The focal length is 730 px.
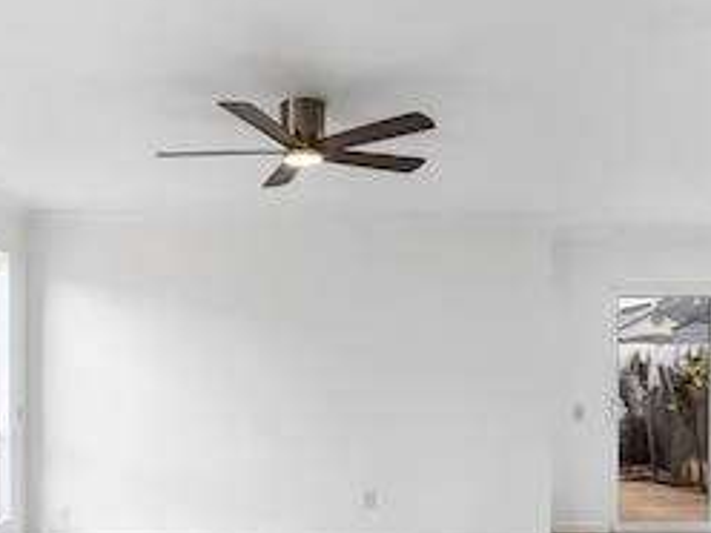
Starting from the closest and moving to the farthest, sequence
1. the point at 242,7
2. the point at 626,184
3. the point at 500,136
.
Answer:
the point at 242,7 → the point at 500,136 → the point at 626,184

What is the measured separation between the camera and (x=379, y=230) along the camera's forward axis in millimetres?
5704

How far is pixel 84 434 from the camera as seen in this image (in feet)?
17.3

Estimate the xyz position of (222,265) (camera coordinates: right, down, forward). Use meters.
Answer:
(-1.03, 0.03, 5.54)

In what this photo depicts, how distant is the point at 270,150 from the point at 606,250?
3.59m

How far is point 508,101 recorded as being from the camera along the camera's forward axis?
3.52 meters

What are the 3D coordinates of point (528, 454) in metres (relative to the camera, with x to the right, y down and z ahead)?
(1.31, 1.47, 5.50)

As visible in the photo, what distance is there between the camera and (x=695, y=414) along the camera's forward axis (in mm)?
6387

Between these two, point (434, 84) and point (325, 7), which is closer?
point (325, 7)

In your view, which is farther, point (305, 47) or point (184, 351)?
point (184, 351)

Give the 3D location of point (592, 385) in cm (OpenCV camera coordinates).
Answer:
(197, 105, 621)

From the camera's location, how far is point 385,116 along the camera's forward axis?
3655mm

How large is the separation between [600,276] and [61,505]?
4764 mm

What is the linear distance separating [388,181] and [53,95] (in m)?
2.18

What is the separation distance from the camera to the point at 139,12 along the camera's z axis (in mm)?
2617

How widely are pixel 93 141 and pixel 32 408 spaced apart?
2429 mm

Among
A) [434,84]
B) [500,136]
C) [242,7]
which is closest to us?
[242,7]

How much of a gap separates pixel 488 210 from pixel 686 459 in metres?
2.91

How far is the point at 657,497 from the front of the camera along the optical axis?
6.32m

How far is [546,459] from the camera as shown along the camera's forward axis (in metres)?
5.51

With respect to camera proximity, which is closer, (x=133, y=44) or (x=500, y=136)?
(x=133, y=44)

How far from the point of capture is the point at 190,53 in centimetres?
291

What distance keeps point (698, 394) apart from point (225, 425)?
407 cm
